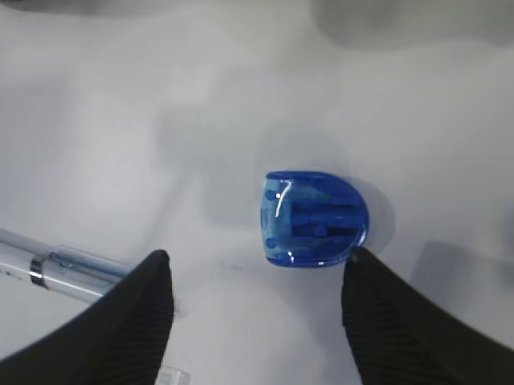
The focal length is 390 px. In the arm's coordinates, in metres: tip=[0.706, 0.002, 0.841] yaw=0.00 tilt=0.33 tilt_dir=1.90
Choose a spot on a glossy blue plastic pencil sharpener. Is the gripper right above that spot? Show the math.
Glossy blue plastic pencil sharpener: pixel (315, 216)
Going straight down, the gripper lands at: (262, 233)
Gap right in the picture ≈ 0.020 m
Gap up in the picture ≈ 0.006 m
Picture right, in the arm's axes = (cos(yaw), sin(yaw)) = (cos(0.00), sin(0.00)) = (1.000, 0.000)
Picture up, in the arm's axes = (-sin(yaw), cos(yaw)) = (0.000, 1.000)
Move = gap right · picture right + gap up · picture up = 0.020 · (1.000, 0.000) + 0.006 · (0.000, 1.000) = (0.020, 0.006) m
Target = tip + move = (0.706, 0.002) + (0.020, 0.006) = (0.726, 0.008) m
Length of the move = √(0.020² + 0.006²) = 0.021 m
Lined up (within 0.02 m)? 0.021 ≥ 0.02, so no
